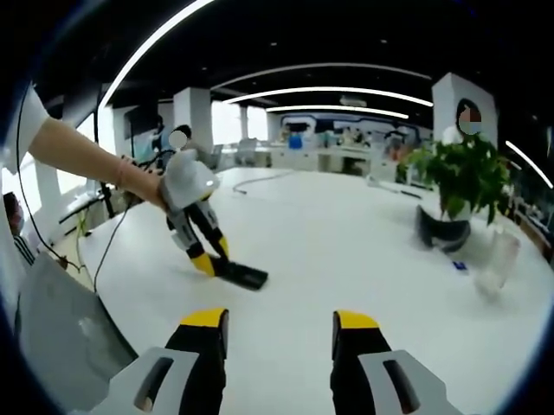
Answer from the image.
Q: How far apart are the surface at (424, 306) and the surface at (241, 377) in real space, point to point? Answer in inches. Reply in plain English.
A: The actual distance between the surface at (424, 306) and the surface at (241, 377) is close to 11.2 in.
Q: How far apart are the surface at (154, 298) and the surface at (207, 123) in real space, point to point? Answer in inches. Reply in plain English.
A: The actual distance between the surface at (154, 298) and the surface at (207, 123) is close to 157.1 in.
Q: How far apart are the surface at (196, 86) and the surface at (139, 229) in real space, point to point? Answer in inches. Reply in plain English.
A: The actual distance between the surface at (196, 86) and the surface at (139, 229) is close to 149.0 in.
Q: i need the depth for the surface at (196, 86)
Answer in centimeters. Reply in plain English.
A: The distance from the camera to the surface at (196, 86) is 269.0 cm.
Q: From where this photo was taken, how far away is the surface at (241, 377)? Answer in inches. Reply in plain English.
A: The surface at (241, 377) sits 5.8 in from the camera.
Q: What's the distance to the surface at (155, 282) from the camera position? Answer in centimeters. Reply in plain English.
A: The surface at (155, 282) appears at a camera distance of 27.7 cm.
